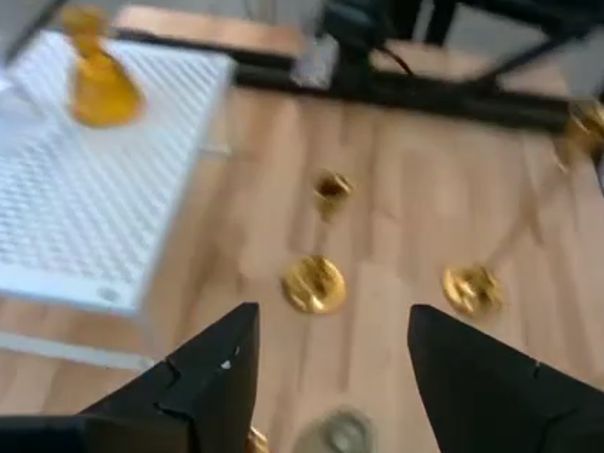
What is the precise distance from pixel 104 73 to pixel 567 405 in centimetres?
44.6

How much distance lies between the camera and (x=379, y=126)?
26.59 inches

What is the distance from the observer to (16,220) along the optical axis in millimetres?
364

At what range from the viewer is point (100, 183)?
394 mm

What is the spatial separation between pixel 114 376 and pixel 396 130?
48.7 centimetres

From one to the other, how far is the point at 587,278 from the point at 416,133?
0.290m

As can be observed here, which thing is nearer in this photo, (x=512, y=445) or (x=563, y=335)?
(x=512, y=445)

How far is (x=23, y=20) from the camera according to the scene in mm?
2268

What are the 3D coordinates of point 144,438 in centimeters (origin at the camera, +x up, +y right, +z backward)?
(-2.0, -1.5, -4.3)

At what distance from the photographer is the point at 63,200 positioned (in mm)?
380

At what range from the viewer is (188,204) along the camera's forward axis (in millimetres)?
560

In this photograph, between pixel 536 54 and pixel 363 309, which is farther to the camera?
pixel 536 54

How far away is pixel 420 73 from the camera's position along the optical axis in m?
0.745

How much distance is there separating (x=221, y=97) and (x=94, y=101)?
12.7 centimetres

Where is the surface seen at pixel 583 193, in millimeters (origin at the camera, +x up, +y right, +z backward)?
(45, 377, -622)

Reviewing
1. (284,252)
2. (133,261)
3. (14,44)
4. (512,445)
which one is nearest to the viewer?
(512,445)

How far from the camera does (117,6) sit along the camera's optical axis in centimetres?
239.8

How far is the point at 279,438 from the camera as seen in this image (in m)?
0.406

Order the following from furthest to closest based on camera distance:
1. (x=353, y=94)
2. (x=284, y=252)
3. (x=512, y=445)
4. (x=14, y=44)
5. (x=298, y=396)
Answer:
(x=14, y=44) → (x=353, y=94) → (x=284, y=252) → (x=298, y=396) → (x=512, y=445)

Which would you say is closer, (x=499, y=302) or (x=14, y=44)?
(x=499, y=302)

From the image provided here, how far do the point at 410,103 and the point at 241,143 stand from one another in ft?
0.857

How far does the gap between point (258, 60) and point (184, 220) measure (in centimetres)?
31.7

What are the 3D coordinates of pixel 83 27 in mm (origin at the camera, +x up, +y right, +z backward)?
(164, -181, -381)
